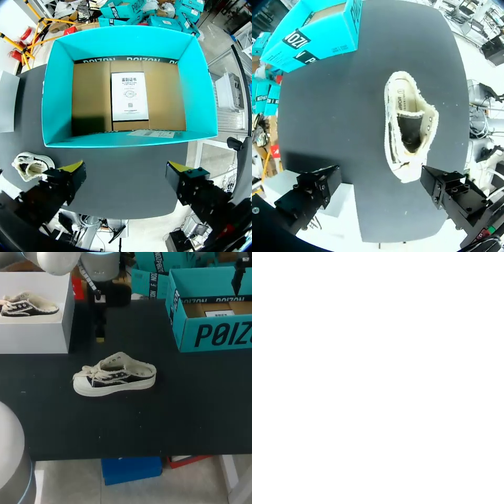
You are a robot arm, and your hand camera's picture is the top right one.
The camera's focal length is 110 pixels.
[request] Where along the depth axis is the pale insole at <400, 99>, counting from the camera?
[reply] Roughly 25.5 cm.
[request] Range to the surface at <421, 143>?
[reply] Its depth is about 20.7 cm.
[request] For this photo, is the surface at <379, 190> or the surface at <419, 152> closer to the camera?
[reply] The surface at <419, 152> is nearer the lens.
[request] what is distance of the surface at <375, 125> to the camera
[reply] Looks like 28.2 cm.
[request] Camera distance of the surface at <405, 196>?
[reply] Maybe 28.7 cm.
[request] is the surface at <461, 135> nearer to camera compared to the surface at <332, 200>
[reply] No.
